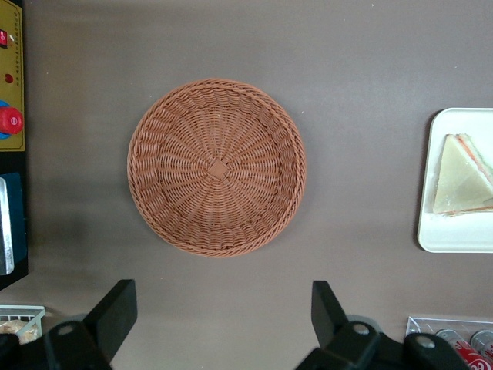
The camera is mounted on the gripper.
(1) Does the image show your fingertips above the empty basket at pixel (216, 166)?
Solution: No.
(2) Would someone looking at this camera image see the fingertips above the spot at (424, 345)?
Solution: Yes.
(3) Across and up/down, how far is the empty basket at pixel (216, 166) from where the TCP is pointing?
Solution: Left 1.7 inches, up 1.2 inches.
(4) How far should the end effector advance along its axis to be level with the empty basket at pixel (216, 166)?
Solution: Around 14.9 inches.
